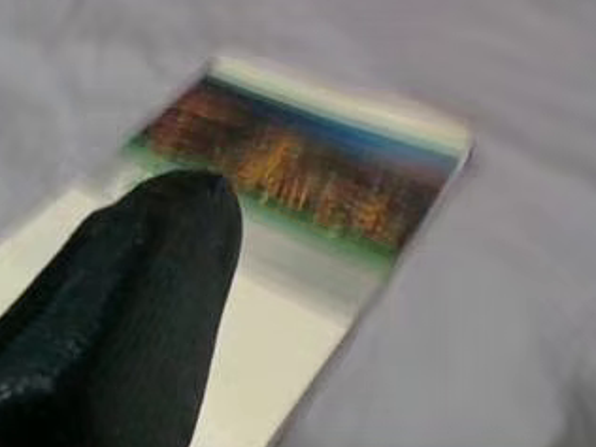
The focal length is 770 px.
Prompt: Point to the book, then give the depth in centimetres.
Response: [283, 327], 38.8 centimetres

